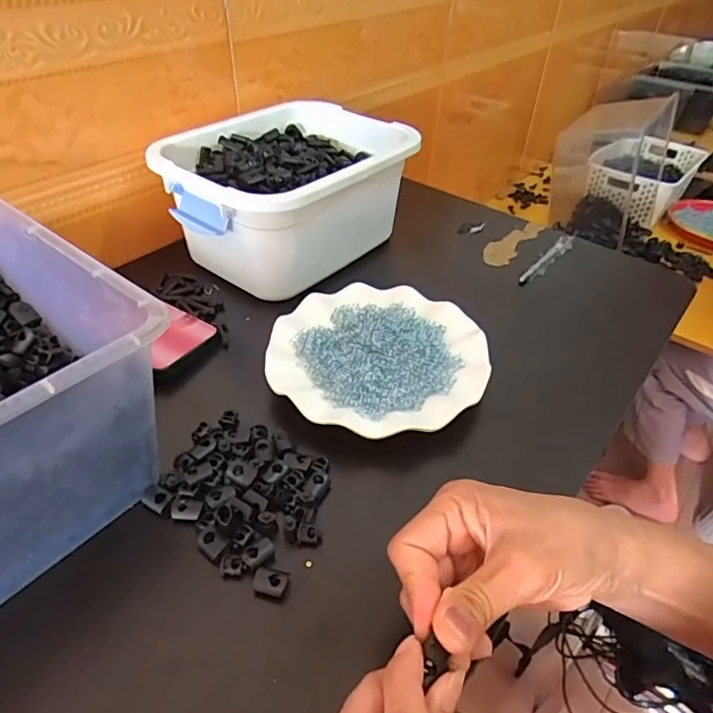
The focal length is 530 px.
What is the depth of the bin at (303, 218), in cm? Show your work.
Edges: (145, 149), (419, 149)
Actual span ≈ 29.8 cm
Apparent span = 419 - 145 = 274 px
Depth = focal length * actual span / apparent span = 530 * 29.8 / 274 = 57.6 cm
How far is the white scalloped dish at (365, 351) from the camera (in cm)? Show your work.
Edges: (264, 361), (490, 361)
Actual span ≈ 19.6 cm
Apparent span = 490 - 264 = 226 px
Depth = focal length * actual span / apparent span = 530 * 19.6 / 226 = 46.0 cm
